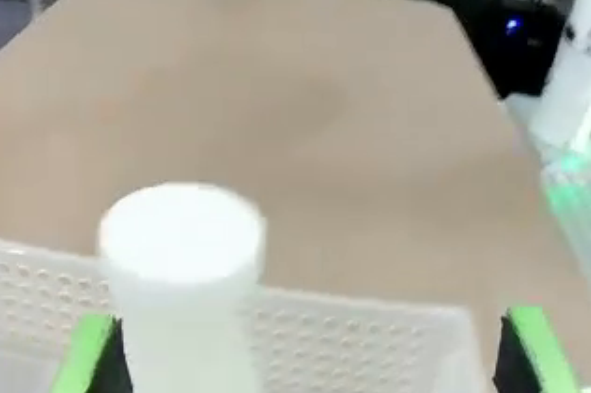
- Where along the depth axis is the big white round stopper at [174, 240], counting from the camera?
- 19.8 cm
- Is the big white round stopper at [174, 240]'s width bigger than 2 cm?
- yep
